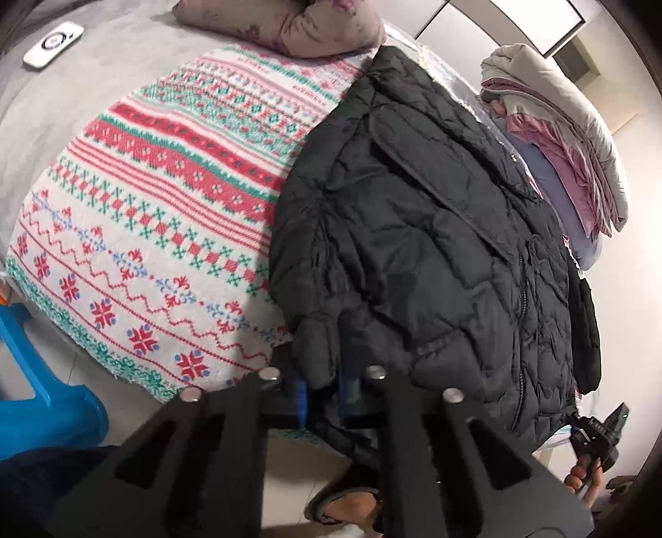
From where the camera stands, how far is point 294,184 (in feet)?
0.44

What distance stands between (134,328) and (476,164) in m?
0.31

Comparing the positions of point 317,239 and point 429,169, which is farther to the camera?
point 429,169

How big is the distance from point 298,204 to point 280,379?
0.09 metres

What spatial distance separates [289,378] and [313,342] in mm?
17

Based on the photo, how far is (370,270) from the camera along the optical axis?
130mm

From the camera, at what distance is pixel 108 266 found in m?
0.09

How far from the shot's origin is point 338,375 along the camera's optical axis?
0.08 metres

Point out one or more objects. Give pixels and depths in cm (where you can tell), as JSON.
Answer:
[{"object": "blue stool", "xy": [41, 392]}, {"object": "white remote", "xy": [54, 43]}, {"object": "pink pillow", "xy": [298, 25]}, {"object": "black quilted jacket", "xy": [413, 231], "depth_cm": 15.0}]

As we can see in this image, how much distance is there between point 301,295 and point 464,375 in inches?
4.46

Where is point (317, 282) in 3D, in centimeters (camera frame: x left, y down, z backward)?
(0.2, 0.8, -11.1)

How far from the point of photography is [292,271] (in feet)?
0.36

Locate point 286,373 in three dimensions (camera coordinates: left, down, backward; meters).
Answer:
(0.012, 0.037, -0.079)

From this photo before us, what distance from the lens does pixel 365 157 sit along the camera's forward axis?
156 mm

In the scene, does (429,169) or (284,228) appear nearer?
(284,228)

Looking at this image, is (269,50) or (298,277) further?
(269,50)

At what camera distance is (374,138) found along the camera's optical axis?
16.0cm

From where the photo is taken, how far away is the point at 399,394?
6.5 cm
